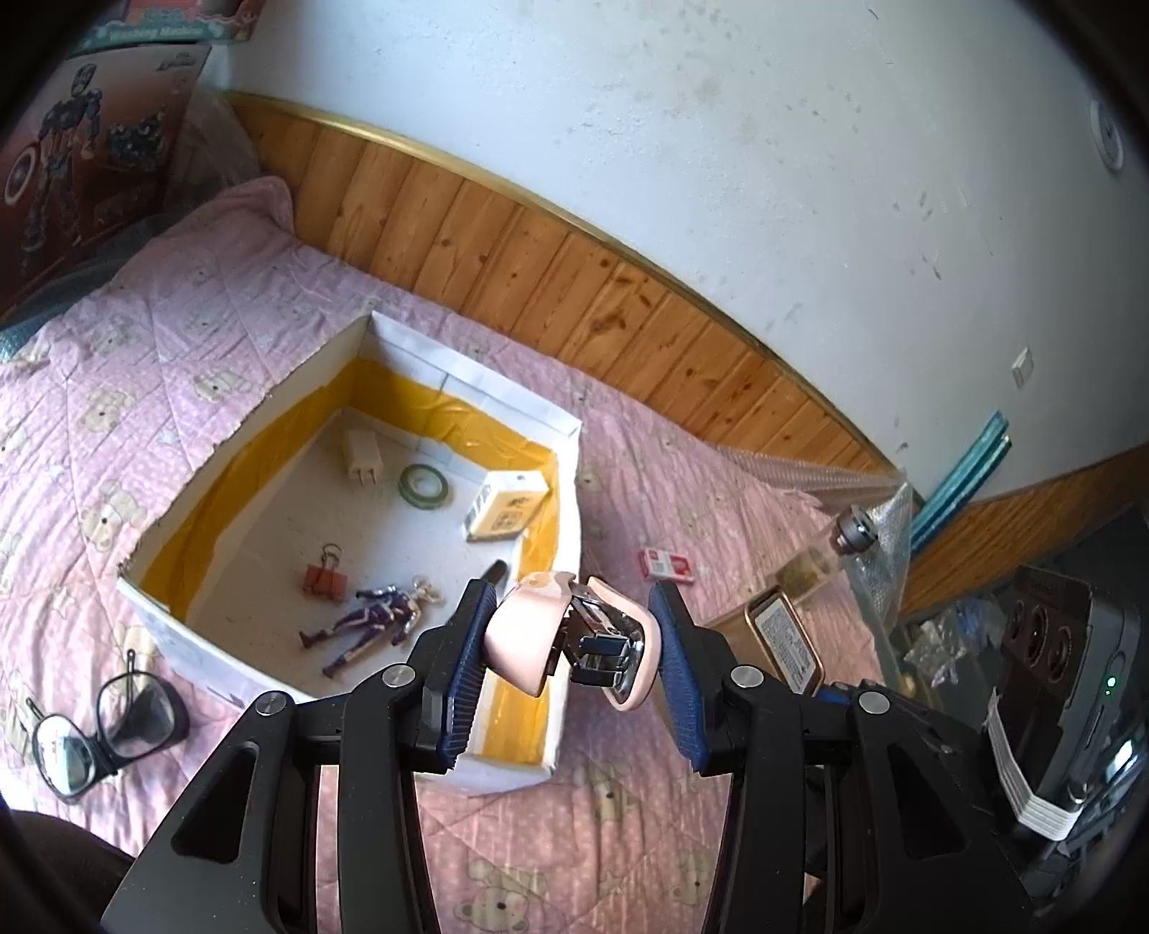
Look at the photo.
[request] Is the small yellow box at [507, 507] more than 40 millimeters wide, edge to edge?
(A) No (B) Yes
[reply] (B)
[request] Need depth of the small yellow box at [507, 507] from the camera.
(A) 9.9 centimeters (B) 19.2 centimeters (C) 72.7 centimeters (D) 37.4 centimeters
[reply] (D)
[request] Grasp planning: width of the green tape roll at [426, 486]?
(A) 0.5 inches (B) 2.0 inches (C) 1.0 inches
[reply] (B)
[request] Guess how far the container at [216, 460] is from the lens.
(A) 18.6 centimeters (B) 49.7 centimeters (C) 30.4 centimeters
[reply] (A)
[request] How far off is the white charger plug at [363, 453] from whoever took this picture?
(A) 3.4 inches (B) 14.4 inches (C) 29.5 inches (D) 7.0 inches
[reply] (B)
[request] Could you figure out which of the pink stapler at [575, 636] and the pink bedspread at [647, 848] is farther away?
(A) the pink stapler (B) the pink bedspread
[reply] (B)
